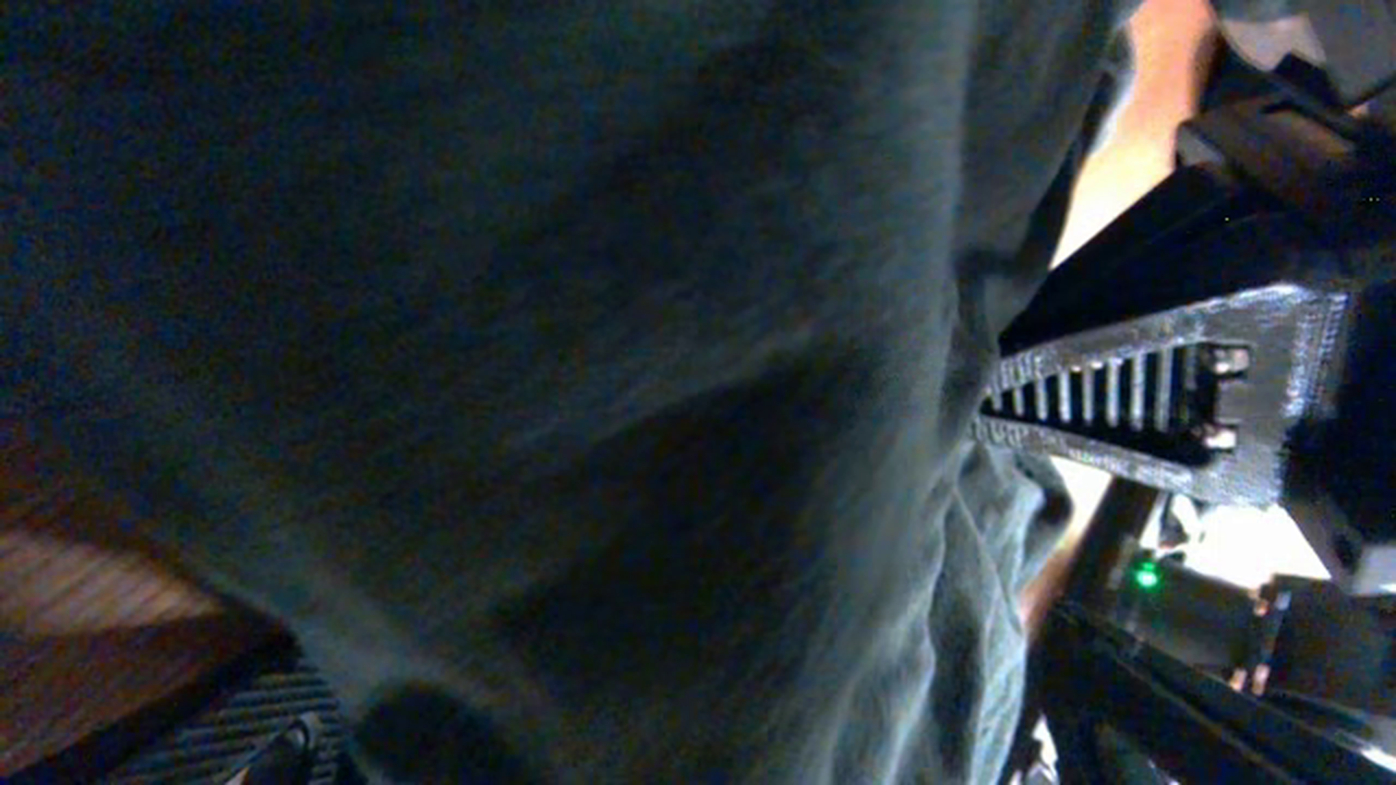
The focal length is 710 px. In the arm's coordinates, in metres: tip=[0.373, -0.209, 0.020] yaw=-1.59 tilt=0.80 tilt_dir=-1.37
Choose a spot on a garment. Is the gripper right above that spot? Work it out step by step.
Garment: pixel (515, 291)
Where the gripper would land: (638, 608)
Gap right in the picture ≈ -0.011 m
Gap up in the picture ≈ 0.047 m
Picture right, in the arm's axes = (cos(yaw), sin(yaw)) = (cos(-1.59), sin(-1.59)) = (-0.019, -1.000)
Picture up, in the arm's axes = (-sin(yaw), cos(yaw)) = (1.000, -0.019)
Move = gap right × picture right + gap up × picture up = -0.011 × (-0.019, -1.000) + 0.047 × (1.000, -0.019) = (0.047, 0.010) m
Goal = tip + move = (0.373, -0.209) + (0.047, 0.010) = (0.420, -0.199) m
Length of the move = √(0.047² + 0.010²) = 0.048 m
Lined up (within 0.02 m)? 0.048 ≥ 0.02, so no
